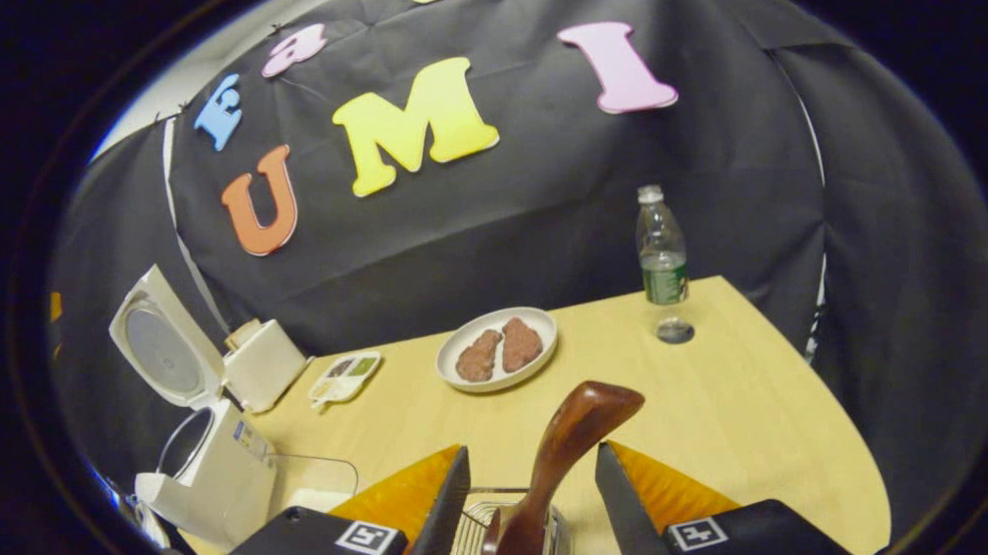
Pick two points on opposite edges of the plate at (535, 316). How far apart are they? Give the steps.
True size ~ 20.2 cm
Opposite edges: (437, 372), (557, 329)
Apparent size = sqrt((557 - 437)**2 + (372 - 329)**2) = 127 px
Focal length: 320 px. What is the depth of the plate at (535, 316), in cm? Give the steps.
Distance = focal length * true size / apparent size = 320 * 20.2 / 127 = 50.9 cm
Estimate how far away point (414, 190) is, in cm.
58.7
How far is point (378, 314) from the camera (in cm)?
71.4
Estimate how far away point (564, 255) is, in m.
0.627
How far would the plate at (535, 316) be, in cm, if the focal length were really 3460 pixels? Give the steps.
Distance = focal length * true size / apparent size = 3460 * 20.2 / 127 = 550.3 cm
